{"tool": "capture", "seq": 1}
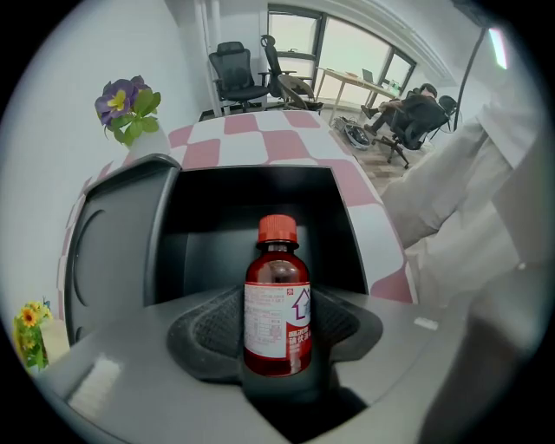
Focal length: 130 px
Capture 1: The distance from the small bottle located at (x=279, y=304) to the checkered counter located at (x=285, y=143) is 0.22 metres.
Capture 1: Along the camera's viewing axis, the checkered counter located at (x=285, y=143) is 0.20 metres out.
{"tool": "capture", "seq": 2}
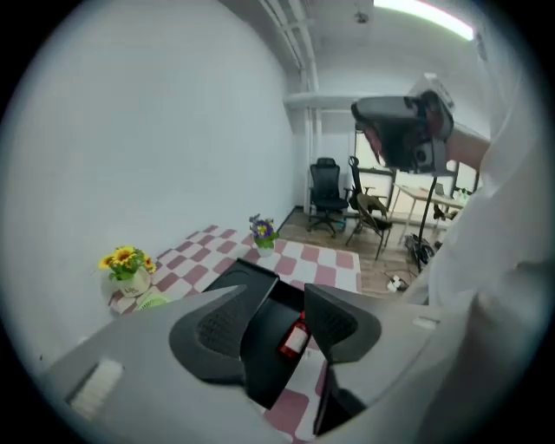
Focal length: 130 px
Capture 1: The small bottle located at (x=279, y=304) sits 0.07 metres from the camera.
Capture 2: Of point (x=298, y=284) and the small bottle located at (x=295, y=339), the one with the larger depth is point (x=298, y=284).
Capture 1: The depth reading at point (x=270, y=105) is 1.85 metres.
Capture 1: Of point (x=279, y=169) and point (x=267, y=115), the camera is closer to point (x=279, y=169).
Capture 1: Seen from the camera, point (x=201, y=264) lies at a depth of 0.11 metres.
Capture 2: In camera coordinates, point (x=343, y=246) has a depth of 1.72 metres.
